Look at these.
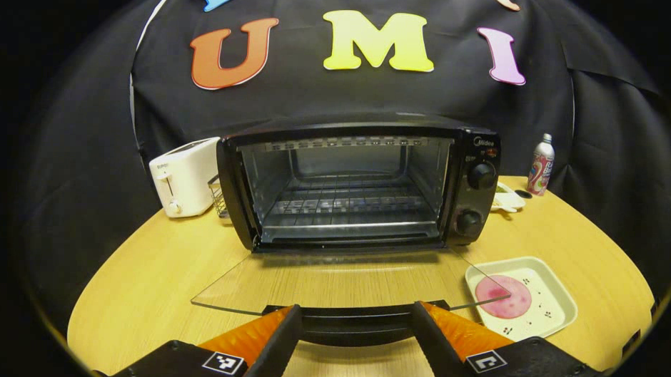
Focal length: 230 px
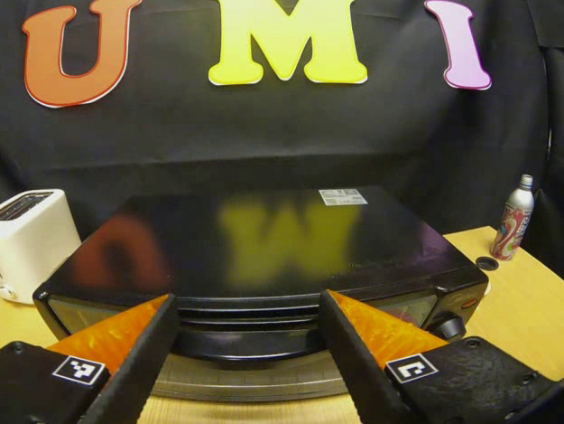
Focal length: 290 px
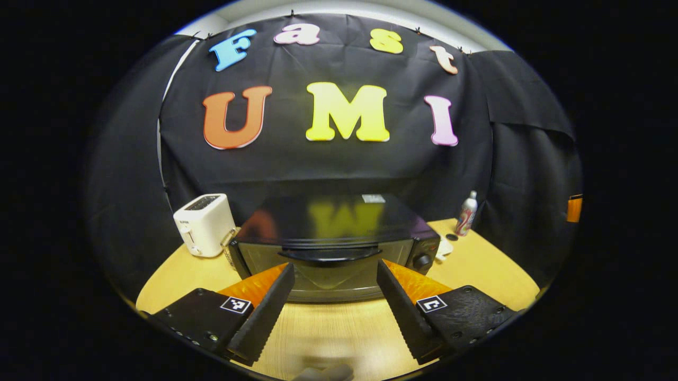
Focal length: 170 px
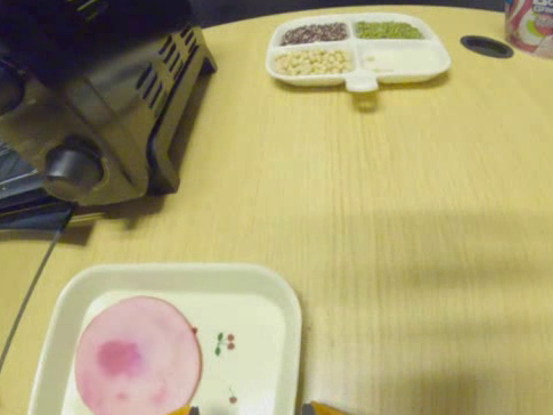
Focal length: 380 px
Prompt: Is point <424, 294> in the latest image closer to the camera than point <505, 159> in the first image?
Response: yes

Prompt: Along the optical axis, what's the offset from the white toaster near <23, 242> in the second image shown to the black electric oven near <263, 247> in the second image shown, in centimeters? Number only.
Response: -6.5

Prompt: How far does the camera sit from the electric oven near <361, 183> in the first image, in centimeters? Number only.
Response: 41.2

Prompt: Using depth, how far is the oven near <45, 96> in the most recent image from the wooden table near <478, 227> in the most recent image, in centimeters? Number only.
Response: 22.4

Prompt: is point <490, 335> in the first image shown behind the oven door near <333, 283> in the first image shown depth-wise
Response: no

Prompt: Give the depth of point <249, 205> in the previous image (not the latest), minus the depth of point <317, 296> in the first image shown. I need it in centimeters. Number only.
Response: 35.4

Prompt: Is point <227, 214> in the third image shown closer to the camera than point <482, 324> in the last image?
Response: no

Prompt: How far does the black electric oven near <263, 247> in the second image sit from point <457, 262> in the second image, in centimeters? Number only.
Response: 13.9

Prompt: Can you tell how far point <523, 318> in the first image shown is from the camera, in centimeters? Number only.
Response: 14.2

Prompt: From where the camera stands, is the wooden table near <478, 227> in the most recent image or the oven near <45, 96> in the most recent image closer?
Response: oven

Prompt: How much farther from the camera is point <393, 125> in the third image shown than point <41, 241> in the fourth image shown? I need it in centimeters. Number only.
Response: 35.5

